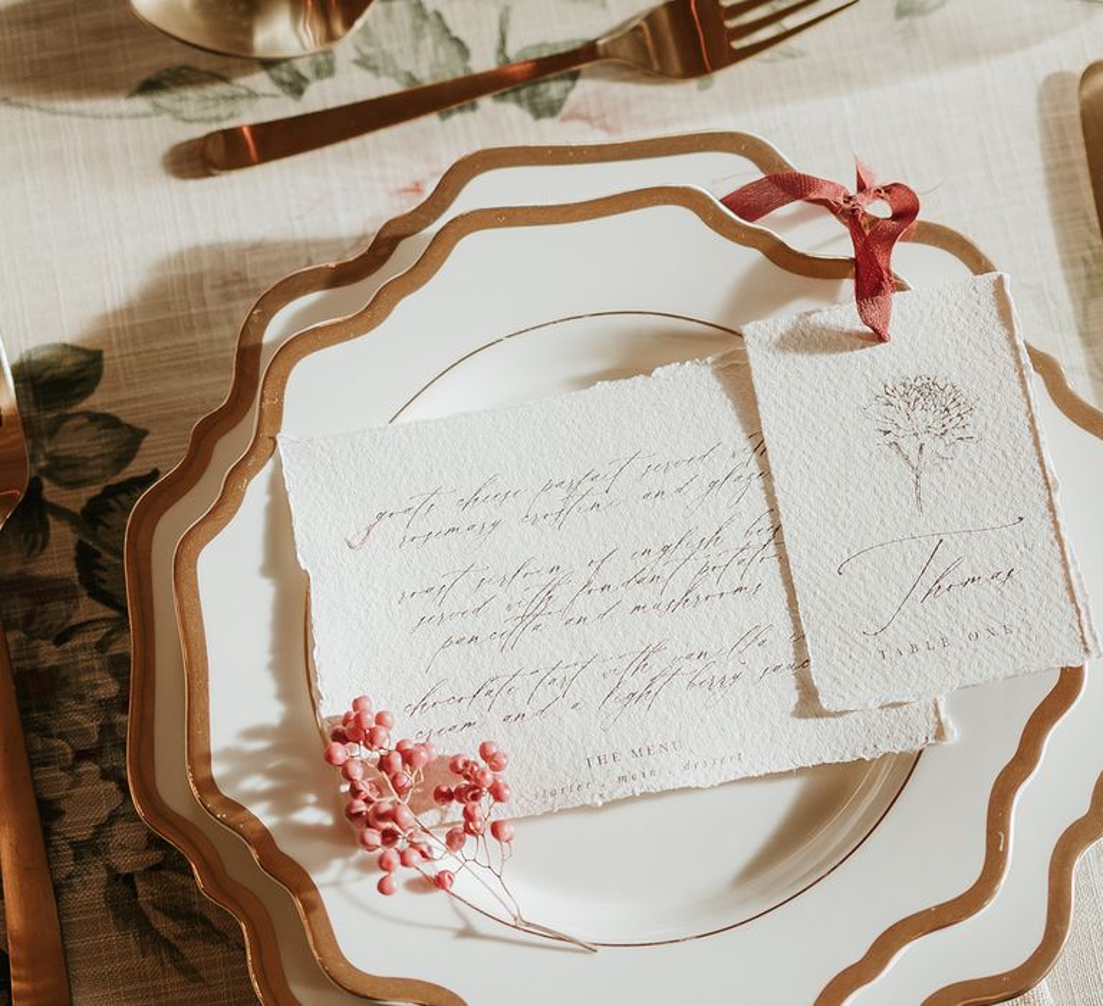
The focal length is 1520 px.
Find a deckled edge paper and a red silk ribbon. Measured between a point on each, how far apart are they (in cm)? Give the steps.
Deckled edge paper: at (612, 656), depth ≈ 42.1 cm
Red silk ribbon: at (855, 220), depth ≈ 42.6 cm
Difference across the image ≈ 13.9 cm
Depth difference = 42.6 − 42.1 = 0.5 cm
Distance = √(difference across the image² + depth difference²) = √(13.9² + 0.5²) = 13.9 cm
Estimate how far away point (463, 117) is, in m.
0.48
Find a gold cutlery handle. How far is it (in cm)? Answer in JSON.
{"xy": [378, 111], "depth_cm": 47.3}
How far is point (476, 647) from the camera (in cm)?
42.0
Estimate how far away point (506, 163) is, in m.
0.44
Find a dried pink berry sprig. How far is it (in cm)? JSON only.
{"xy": [405, 831], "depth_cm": 40.3}
